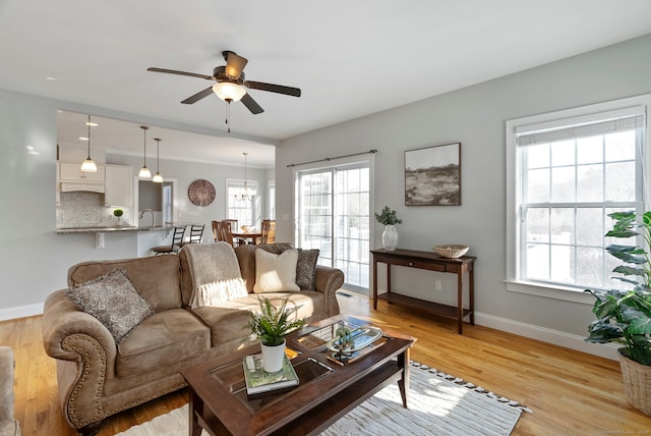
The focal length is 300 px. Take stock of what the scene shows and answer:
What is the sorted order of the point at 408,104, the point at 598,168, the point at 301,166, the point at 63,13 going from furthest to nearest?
the point at 301,166 > the point at 408,104 > the point at 598,168 > the point at 63,13

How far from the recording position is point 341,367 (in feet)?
5.25

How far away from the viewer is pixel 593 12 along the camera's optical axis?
2180mm

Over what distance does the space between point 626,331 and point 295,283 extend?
2.56 m

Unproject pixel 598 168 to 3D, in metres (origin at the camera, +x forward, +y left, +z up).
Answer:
(2.72, -2.46, 0.44)

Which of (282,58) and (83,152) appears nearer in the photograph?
(282,58)

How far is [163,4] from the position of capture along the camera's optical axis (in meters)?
2.08

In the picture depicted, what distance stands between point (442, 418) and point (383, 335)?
23.0 inches

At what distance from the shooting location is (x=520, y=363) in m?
2.54

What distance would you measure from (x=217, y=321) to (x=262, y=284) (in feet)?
2.55

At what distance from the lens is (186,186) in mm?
8039

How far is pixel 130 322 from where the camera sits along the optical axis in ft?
6.75

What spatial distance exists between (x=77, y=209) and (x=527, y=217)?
8.17 metres

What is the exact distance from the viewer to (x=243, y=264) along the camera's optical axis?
10.3ft

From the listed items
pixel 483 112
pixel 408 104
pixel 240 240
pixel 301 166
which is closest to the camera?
pixel 483 112

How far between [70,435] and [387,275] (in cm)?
348

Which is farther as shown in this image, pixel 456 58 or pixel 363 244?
pixel 363 244

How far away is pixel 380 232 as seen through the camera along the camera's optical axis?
438cm

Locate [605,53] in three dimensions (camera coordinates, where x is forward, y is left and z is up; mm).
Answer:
(2631, -2444, 1433)

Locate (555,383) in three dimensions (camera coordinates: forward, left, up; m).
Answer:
(2.24, -1.71, -1.23)

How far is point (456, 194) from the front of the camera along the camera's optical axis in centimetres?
356

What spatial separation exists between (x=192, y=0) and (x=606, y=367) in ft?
13.7

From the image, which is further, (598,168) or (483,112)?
(483,112)
